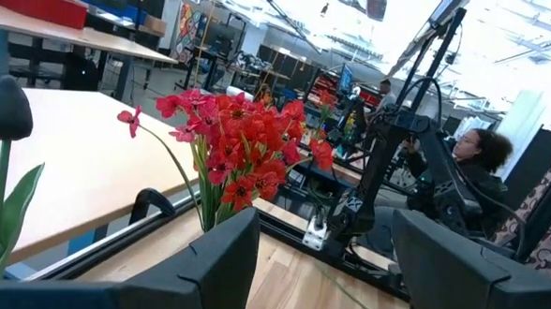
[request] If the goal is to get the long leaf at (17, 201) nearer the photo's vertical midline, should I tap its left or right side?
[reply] Left
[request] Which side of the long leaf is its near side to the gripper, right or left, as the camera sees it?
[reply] Right
